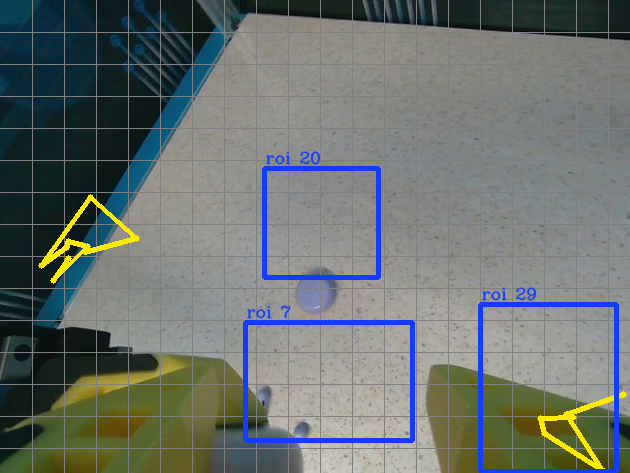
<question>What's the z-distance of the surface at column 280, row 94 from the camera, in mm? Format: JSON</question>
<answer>{"estimate_mm": 629}</answer>
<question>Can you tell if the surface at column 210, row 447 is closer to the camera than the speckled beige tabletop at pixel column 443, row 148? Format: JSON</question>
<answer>{"estimate": true}</answer>
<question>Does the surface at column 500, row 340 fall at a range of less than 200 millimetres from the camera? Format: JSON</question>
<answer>{"estimate": false}</answer>
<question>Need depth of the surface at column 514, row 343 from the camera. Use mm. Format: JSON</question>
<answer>{"estimate_mm": 385}</answer>
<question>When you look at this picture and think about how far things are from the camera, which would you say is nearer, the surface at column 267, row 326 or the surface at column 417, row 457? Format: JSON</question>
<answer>{"estimate": "surface at column 417, row 457"}</answer>
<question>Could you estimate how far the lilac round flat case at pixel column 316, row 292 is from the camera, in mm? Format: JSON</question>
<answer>{"estimate_mm": 463}</answer>
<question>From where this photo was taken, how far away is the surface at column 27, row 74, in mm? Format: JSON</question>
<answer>{"estimate_mm": 555}</answer>
